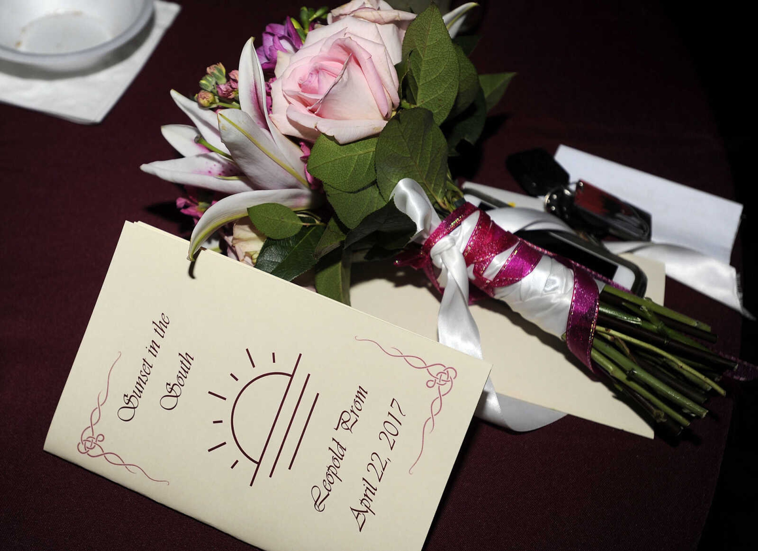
> Determine the length of the black keychain at pixel <577, 199>. Reply in plain English.
Around 10.5 centimeters, longest side.
> Can you estimate how long the white paper at pixel <507, 344> is? Reply in plain English.
Maybe 19.3 centimeters.
> What's the span of the white napkin at pixel <662, 204> along its longest direction? Reply in plain English.
13.1 centimeters.
